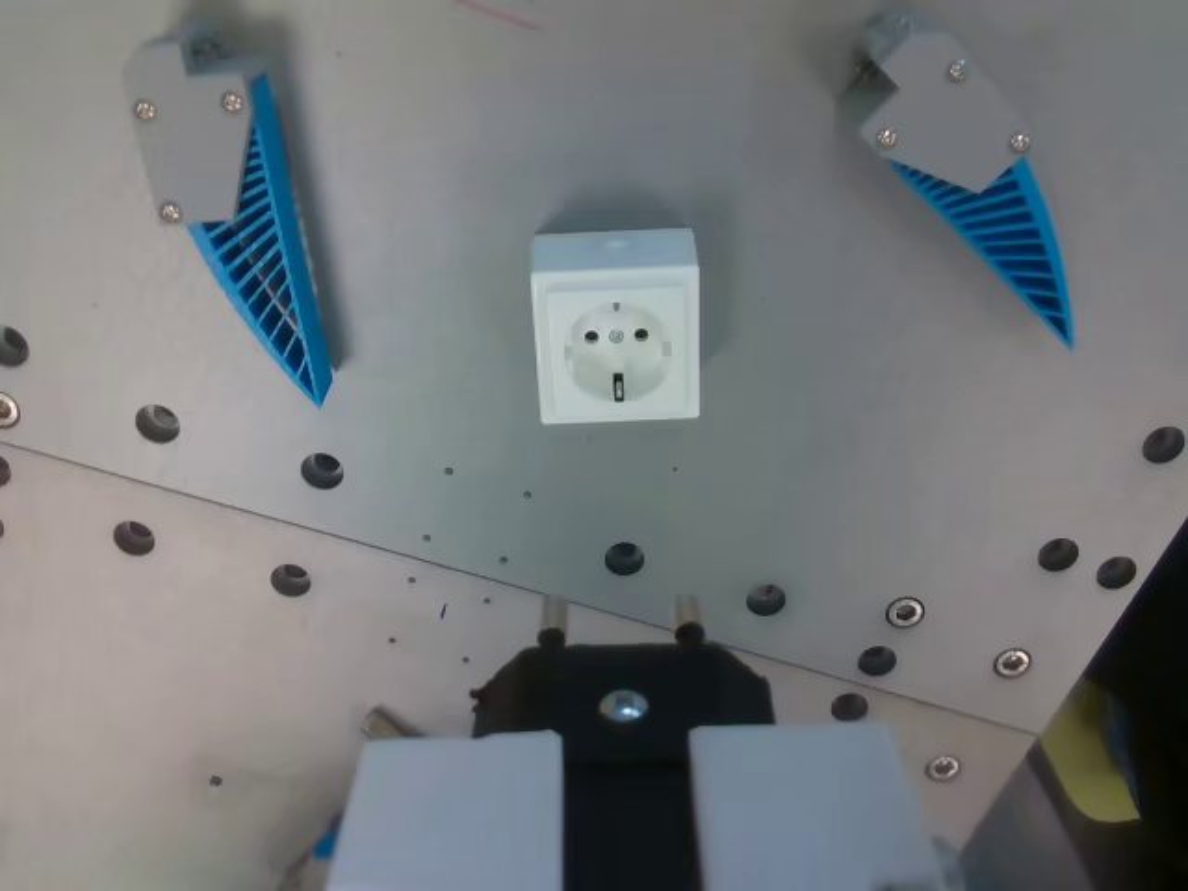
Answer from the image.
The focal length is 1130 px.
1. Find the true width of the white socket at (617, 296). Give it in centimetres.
about 5.9 cm
